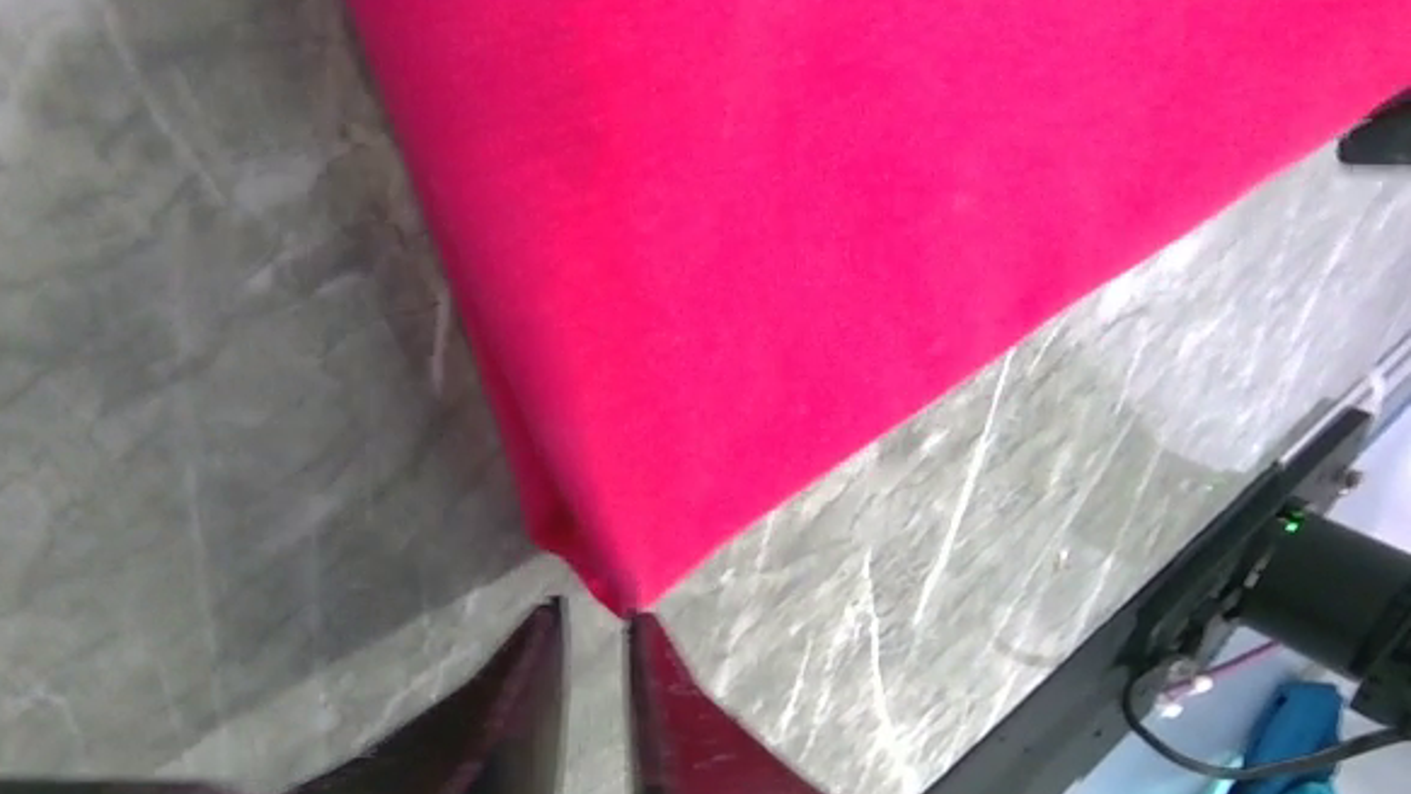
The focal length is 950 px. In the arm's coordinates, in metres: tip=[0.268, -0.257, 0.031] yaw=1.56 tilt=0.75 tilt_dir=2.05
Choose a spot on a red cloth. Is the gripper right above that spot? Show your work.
Red cloth: pixel (758, 182)
Spot straight below the gripper: (521, 568)
Error right in the picture ~ 0.034 m
Error up in the picture ~ 0.063 m
Picture right, in the arm's axes = (cos(yaw), sin(yaw)) = (cos(1.56), sin(1.56)) = (0.011, 1.000)
Picture up, in the arm's axes = (-sin(yaw), cos(yaw)) = (-1.000, 0.011)
Move = error right * picture right + error up * picture up = 0.034 * (0.011, 1.000) + 0.063 * (-1.000, 0.011) = (-0.063, 0.035) m
Goal = tip + move = (0.268, -0.257) + (-0.063, 0.035) = (0.205, -0.222) m
Length of the move = sqrt((-0.063)**2 + 0.035**2) = 0.072 m
Lined up (within 0.02 m)? 0.072 >= 0.02, so no
